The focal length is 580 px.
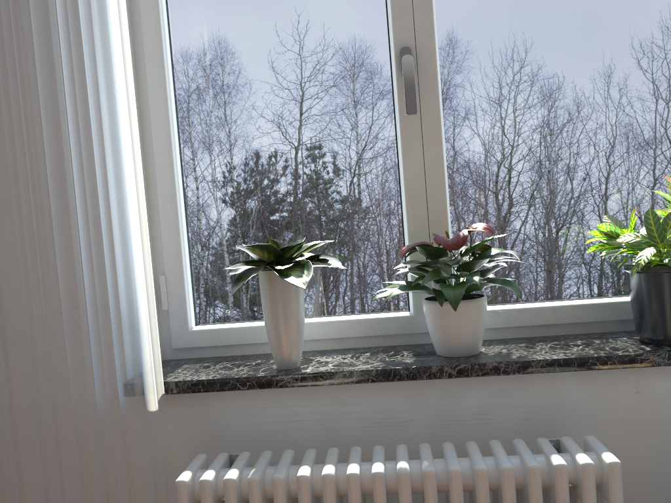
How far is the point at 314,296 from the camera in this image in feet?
5.25

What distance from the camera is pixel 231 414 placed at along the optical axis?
1.37 metres

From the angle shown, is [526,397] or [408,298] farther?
[408,298]

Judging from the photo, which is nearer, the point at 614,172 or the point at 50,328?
the point at 50,328

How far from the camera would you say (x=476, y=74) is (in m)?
1.53

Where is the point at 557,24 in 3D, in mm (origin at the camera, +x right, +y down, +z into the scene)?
(576, -616, 1509)

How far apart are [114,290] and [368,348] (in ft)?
2.15

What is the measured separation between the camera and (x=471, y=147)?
5.06 ft

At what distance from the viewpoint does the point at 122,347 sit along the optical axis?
4.26 feet

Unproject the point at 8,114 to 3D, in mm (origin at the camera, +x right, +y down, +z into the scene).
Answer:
(-725, -327, 1290)

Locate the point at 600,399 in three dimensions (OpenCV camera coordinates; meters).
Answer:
(0.59, 0.31, 1.30)

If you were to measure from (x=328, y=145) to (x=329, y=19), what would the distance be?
335 mm

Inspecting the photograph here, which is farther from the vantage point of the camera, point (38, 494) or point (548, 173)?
point (548, 173)

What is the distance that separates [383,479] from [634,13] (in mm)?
1308

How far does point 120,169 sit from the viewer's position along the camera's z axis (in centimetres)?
131

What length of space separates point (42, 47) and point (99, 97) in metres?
0.17

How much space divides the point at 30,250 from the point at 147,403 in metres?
0.44

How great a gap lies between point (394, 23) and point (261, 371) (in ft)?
3.10

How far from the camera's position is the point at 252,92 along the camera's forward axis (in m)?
1.59

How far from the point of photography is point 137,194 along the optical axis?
4.25 ft

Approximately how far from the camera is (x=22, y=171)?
1309 mm
